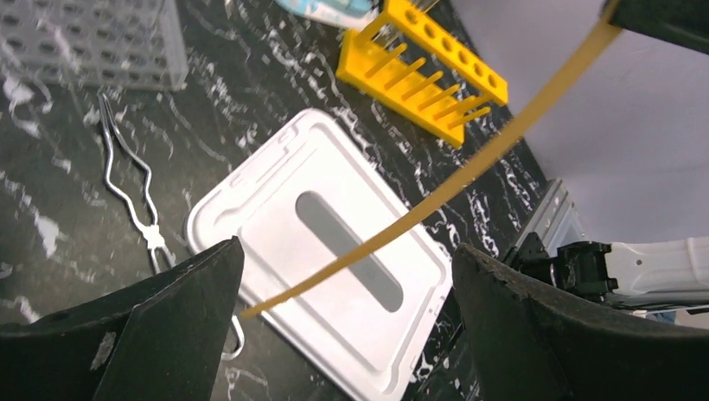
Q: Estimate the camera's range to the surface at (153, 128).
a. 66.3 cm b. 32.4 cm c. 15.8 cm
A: b
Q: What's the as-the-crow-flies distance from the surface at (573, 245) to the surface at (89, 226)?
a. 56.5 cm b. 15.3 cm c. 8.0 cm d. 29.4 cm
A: a
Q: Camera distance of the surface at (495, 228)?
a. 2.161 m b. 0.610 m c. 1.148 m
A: b
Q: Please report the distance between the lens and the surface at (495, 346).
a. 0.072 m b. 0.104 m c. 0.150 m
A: b
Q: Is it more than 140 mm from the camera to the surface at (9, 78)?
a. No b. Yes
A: b
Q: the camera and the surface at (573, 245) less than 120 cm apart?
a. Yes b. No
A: a
